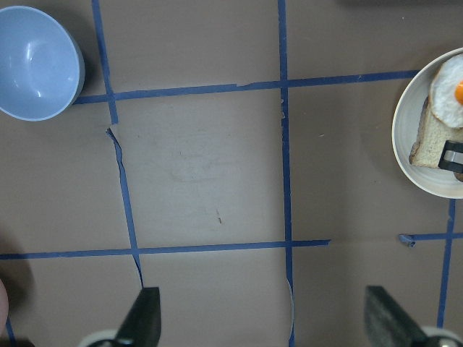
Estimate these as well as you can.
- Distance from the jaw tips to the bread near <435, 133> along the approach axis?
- about 296 millimetres
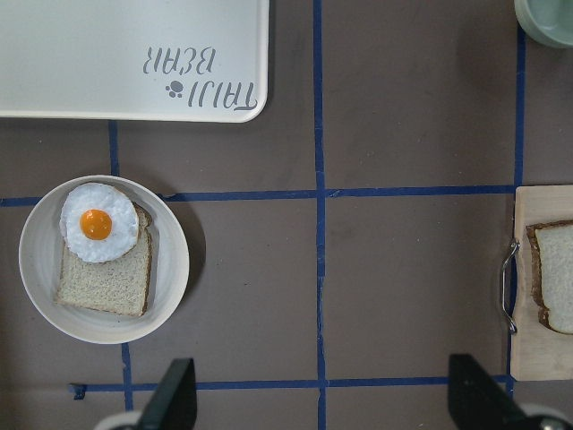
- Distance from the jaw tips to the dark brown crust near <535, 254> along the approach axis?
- about 322 millimetres
